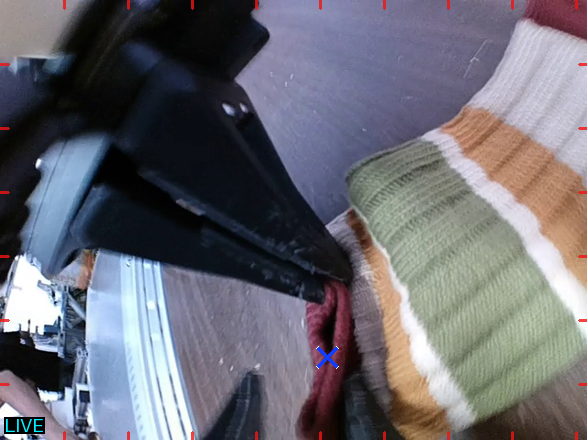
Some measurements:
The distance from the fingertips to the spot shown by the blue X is 15 mm.
